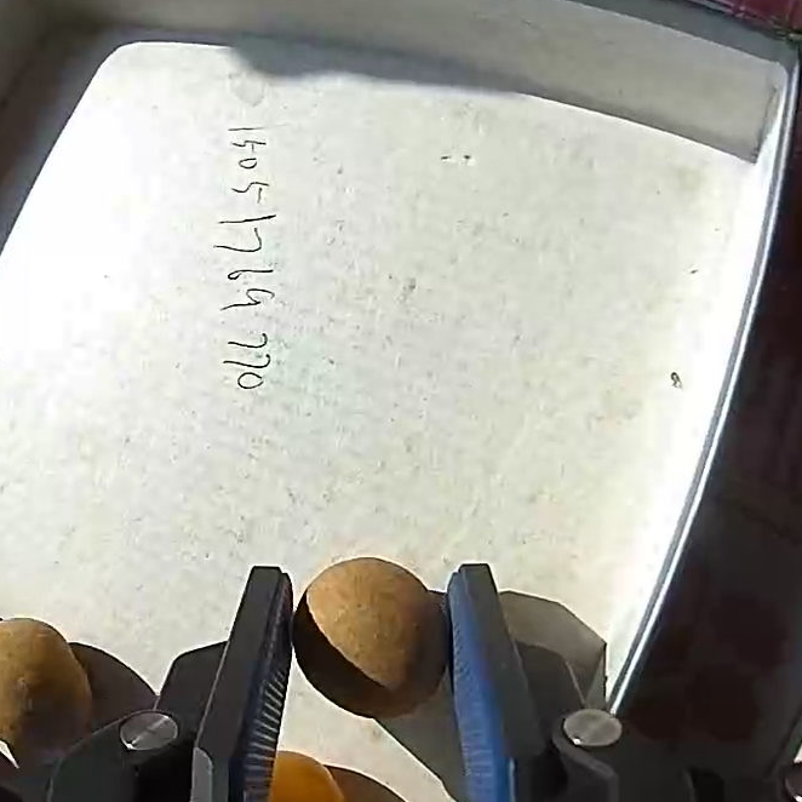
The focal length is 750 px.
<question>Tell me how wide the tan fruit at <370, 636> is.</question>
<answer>A grasp on the tan fruit at <370, 636> requires a jaw opening of about 0.027 m.</answer>
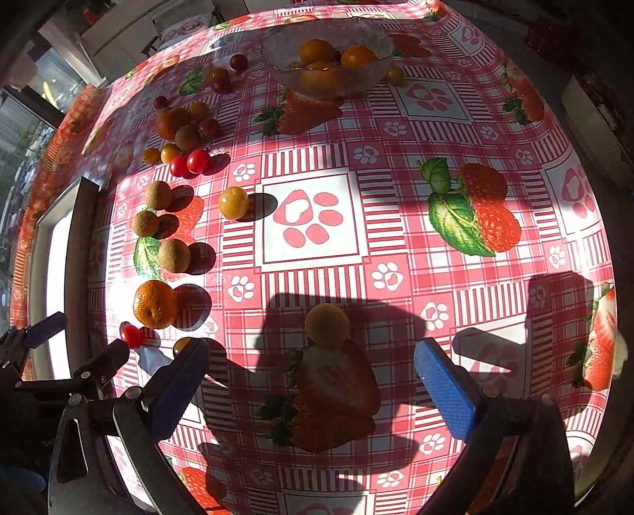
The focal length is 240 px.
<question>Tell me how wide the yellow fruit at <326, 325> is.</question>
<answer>A grasp on the yellow fruit at <326, 325> requires a jaw opening of about 0.026 m.</answer>
